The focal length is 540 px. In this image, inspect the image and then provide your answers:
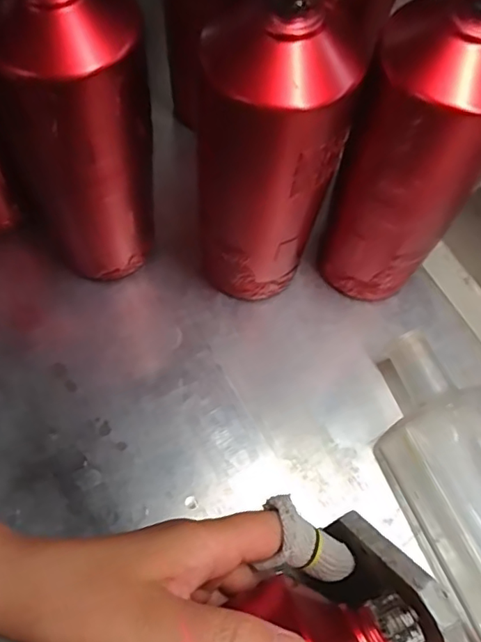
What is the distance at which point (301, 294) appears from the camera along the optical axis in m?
0.428

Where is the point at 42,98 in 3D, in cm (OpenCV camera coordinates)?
(-9.6, -10.3, 27.4)

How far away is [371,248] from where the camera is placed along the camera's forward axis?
37.8 centimetres

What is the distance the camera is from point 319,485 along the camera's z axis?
35.6 centimetres

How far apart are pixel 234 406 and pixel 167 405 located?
4.7 cm

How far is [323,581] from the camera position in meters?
0.250

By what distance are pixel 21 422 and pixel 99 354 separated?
7.2 cm

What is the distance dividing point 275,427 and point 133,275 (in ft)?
0.525

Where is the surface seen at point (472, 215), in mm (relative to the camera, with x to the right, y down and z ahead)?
(179, -76, 453)

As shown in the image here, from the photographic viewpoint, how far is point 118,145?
0.304 metres

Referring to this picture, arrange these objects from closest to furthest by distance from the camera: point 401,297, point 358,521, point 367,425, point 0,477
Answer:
1. point 358,521
2. point 0,477
3. point 367,425
4. point 401,297

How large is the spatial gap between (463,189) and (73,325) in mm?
271

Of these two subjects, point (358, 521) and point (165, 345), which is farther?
point (165, 345)

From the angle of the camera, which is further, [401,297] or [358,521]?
[401,297]

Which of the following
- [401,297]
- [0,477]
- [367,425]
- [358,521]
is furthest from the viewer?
[401,297]

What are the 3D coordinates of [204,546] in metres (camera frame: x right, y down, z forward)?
(-0.015, 0.095, 0.215)

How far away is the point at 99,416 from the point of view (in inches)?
14.32

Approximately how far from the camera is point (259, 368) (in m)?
0.393

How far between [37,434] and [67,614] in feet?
0.629

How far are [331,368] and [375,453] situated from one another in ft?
0.222

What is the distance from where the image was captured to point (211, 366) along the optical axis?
15.40 inches

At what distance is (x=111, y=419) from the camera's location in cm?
36.4

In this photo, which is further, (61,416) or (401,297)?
(401,297)
